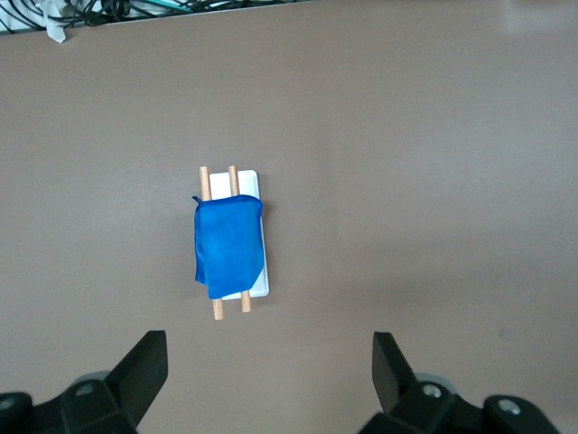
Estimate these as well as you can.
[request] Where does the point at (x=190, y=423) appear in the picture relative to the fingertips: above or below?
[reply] below
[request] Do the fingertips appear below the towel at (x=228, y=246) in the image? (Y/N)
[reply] Y
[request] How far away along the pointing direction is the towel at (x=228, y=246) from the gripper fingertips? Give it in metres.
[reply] 0.385
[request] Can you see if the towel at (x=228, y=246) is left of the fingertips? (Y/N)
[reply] Y
